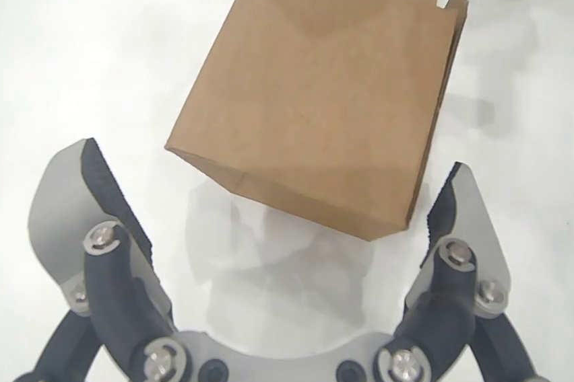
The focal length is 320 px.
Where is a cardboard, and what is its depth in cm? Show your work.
Position in the image: (312, 105)
Edge pixels: (216, 40), (438, 107)
Apparent span = √((438 − 216)² + (107 − 40)²) = 232 px
Actual span ≈ 7.9 cm
Depth = focal length × actual span / apparent span = 320 × 7.9 / 232 = 10.9 cm
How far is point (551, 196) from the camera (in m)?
0.164
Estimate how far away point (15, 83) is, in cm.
22.9
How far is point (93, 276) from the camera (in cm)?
6.8
